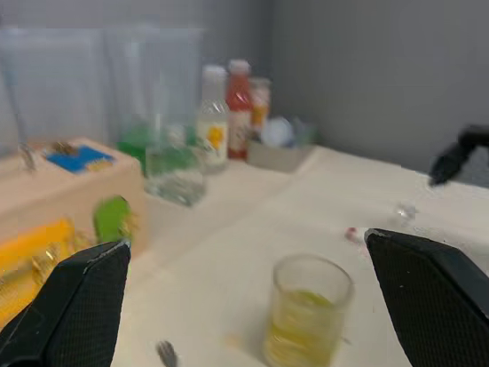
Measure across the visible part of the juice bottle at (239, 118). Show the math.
True span ≈ 19.1 cm
Opposite edges: (239, 59), (239, 158)
Apparent span = 158 - 59 = 99 px
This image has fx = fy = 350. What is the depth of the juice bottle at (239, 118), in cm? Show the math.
Distance from the camera = focal length * true span / apparent span = 350 * 19.1 / 99 = 67.5 cm
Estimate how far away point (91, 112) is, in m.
0.504
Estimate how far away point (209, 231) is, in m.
0.497
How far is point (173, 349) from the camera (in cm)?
33.2
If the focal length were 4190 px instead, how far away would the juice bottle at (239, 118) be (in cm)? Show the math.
Distance from the camera = focal length * true span / apparent span = 4190 * 19.1 / 99 = 808.4 cm
